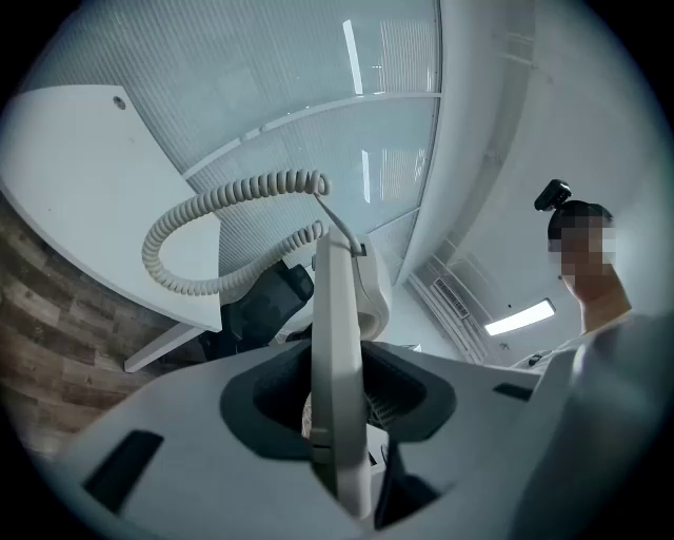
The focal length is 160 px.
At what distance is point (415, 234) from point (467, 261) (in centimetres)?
148.5

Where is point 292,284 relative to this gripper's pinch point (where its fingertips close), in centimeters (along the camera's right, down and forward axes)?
(-35.6, 5.8, 103.2)

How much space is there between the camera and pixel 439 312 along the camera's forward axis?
272.6cm

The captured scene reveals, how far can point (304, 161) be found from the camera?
71.9 centimetres

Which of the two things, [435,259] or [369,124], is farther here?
[435,259]

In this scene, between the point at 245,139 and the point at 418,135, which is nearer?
the point at 245,139

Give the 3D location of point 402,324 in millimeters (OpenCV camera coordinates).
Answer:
(1344, 1174, 3154)

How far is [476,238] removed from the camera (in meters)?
2.064

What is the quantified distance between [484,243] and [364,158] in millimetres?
2403

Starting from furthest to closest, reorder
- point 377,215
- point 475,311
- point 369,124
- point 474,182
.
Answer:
point 475,311
point 474,182
point 377,215
point 369,124

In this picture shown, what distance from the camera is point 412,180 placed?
1173mm

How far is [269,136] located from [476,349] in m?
4.009

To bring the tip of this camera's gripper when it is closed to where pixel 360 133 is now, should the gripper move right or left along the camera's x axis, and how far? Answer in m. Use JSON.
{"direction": "right", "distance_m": 0.108}

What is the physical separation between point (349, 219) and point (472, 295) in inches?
119.90

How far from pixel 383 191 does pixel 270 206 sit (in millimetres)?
831

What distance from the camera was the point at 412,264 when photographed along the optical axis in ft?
9.214

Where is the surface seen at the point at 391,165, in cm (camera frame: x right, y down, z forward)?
(36.1, -72.7, 96.8)

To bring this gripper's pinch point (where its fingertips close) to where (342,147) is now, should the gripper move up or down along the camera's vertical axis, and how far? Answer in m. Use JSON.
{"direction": "up", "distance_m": 0.716}

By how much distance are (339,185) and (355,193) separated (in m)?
0.152

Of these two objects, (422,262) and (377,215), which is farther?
(422,262)

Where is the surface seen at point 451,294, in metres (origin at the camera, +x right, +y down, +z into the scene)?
(2.087, 0.480, 2.605)

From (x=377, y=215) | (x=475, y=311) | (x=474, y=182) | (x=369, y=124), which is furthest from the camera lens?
(x=475, y=311)

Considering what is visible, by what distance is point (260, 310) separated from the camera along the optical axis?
0.996 meters

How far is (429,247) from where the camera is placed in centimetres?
256.3

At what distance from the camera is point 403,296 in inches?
134.17

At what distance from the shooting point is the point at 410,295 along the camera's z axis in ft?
11.202

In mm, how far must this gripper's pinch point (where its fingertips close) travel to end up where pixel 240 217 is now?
923
